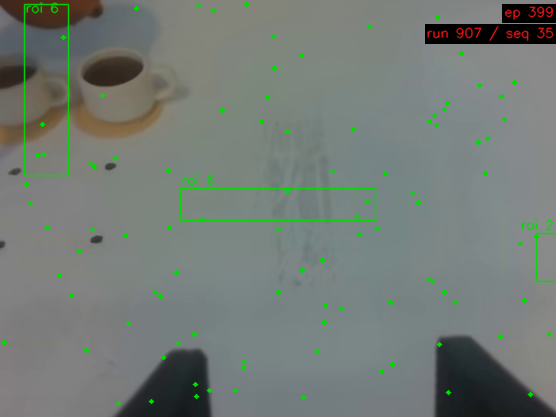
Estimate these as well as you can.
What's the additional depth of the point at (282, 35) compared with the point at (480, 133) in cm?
9.4
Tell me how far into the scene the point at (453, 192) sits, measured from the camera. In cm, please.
41.3
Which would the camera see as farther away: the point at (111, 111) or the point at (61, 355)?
point at (111, 111)
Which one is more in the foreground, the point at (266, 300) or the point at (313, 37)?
point at (266, 300)
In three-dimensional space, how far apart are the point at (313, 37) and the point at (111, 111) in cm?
17.3
